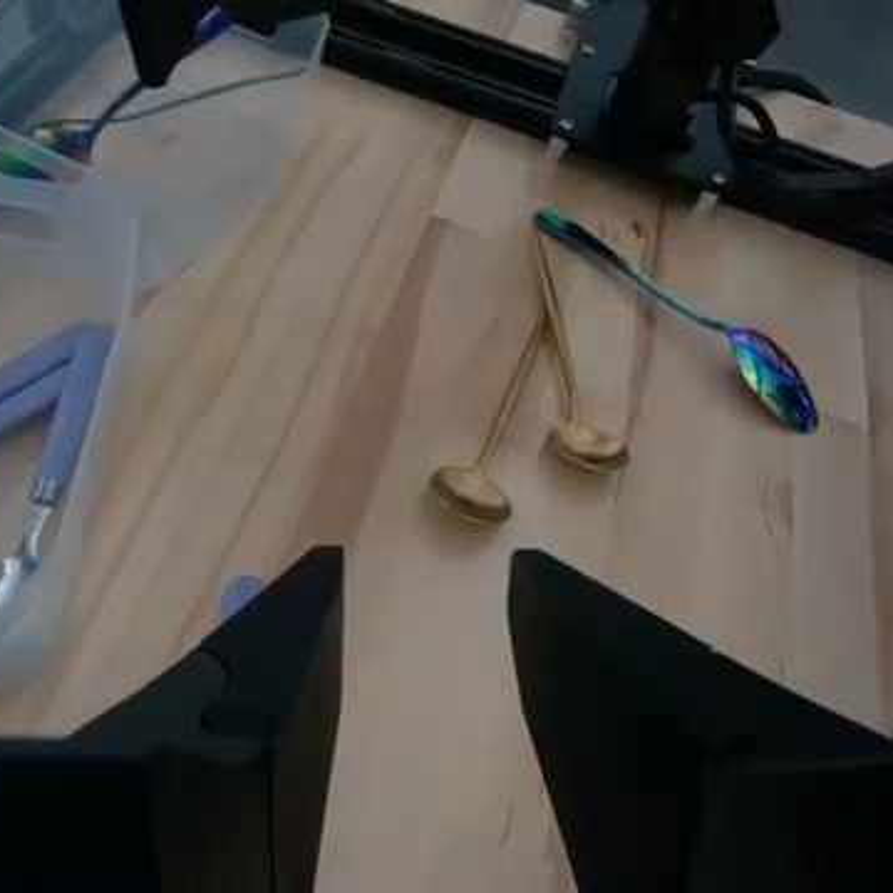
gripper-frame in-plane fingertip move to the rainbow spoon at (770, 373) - right 0.214 m, down 0.054 m
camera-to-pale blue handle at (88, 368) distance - 0.366 m
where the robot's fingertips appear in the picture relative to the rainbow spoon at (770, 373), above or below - below
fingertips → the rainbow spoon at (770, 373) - 0.402 m
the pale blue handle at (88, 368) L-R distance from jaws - left 0.137 m
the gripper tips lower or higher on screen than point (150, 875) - higher
